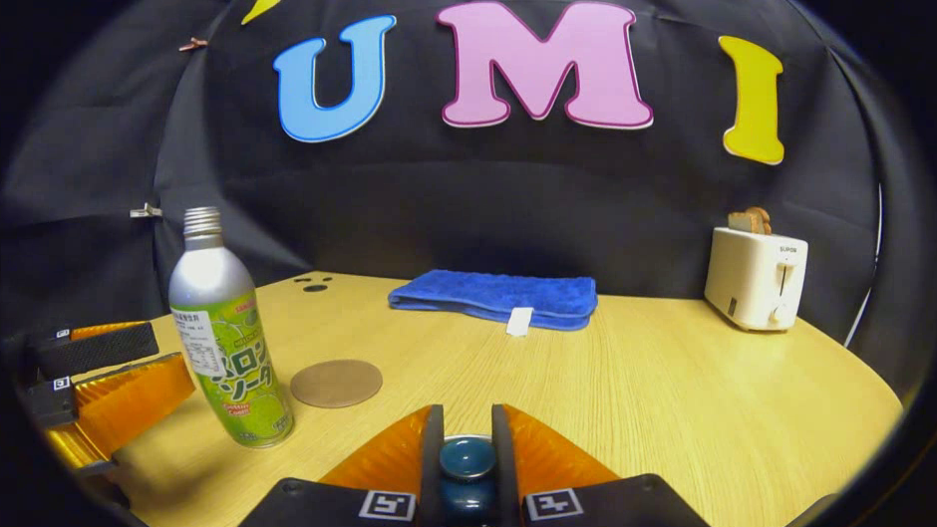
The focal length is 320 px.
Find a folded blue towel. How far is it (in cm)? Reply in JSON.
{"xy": [495, 298], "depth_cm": 58.9}
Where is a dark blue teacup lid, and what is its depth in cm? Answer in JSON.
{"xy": [467, 482], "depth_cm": 8.6}
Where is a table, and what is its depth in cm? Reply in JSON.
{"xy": [673, 402], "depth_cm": 24.6}
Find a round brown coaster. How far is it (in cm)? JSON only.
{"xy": [336, 383], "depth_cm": 29.7}
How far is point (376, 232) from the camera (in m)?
0.722
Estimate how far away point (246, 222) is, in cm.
79.1
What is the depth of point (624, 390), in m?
0.288
